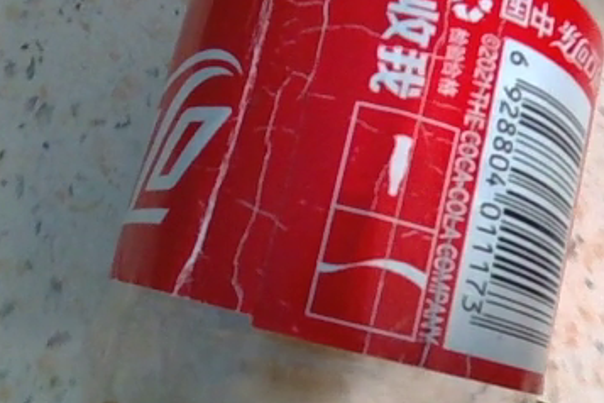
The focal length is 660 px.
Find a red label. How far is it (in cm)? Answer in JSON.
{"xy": [361, 170], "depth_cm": 6.7}
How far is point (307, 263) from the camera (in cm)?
6.6
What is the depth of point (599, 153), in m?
0.138
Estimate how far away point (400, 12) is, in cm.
7.0
